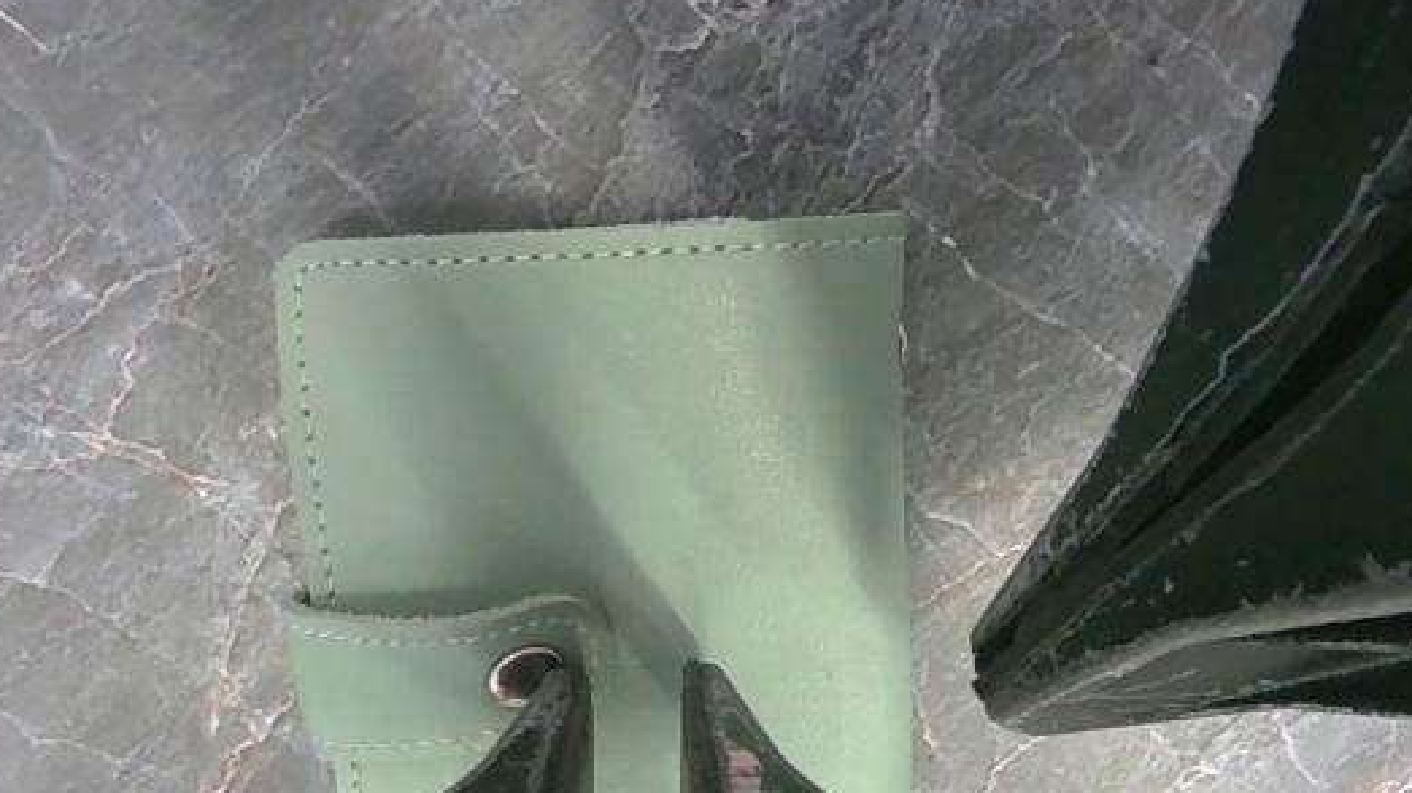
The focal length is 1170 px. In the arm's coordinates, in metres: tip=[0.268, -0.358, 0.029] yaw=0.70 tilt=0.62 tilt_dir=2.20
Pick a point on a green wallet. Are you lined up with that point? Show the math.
Green wallet: at (592, 405)
Where the gripper would land if it went straight down: (631, 681)
Error right in the image ≈ -0.005 m
Error up in the image ≈ 0.037 m
Image right, in the arm's axes = (cos(yaw), sin(yaw)) = (cos(0.70), sin(0.70)) = (0.765, 0.644)
Image up, in the arm's axes = (-sin(yaw), cos(yaw)) = (-0.644, 0.765)
Move = error right * image right + error up * image up = -0.005 * (0.765, 0.644) + 0.037 * (-0.644, 0.765) = (-0.028, 0.025) m
New position = tip + move = (0.268, -0.358) + (-0.028, 0.025) = (0.240, -0.333) m
Length of the move = sqrt((-0.028)^2 + 0.025^2) = 0.038 m
Lined up (within 0.02 m)? 0.038 >= 0.02, so no
